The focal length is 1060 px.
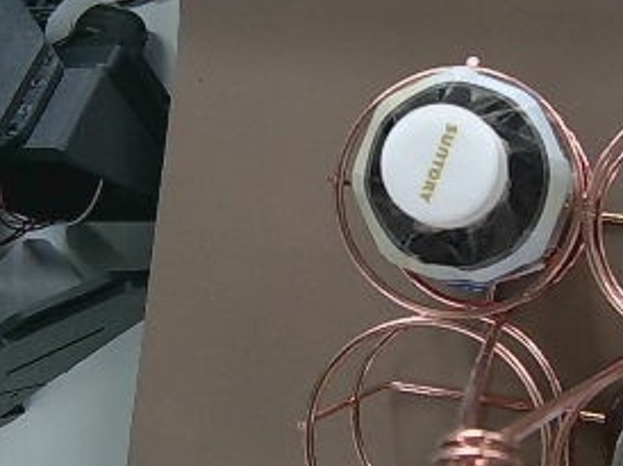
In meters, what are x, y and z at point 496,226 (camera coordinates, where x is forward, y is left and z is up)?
(0.286, -0.051, 0.002)

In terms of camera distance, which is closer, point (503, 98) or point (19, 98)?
point (503, 98)

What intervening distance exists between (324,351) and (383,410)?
39 mm

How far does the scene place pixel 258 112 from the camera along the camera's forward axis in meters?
0.501

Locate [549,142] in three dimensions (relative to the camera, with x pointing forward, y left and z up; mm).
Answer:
(291, -66, 25)

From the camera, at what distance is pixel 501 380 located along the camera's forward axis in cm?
46.3

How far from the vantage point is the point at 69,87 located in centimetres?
51.0

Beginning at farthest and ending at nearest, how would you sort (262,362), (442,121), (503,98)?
(262,362)
(503,98)
(442,121)

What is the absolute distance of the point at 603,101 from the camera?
1.488 feet

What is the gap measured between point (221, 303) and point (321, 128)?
95 mm

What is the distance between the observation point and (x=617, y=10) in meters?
0.452

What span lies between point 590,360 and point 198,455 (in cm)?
18.9

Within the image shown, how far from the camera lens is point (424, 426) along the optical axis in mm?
476

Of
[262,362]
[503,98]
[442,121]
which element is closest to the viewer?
[442,121]

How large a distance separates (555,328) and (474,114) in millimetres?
215

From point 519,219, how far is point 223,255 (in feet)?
0.781

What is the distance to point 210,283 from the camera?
50.7 centimetres

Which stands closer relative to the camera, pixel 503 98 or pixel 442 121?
pixel 442 121

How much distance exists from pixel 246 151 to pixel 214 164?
0.056 feet

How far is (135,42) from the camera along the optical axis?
23.38 inches

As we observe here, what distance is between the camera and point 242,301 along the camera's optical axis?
19.77 inches

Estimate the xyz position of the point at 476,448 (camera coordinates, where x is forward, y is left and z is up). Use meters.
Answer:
(0.326, -0.051, -0.067)
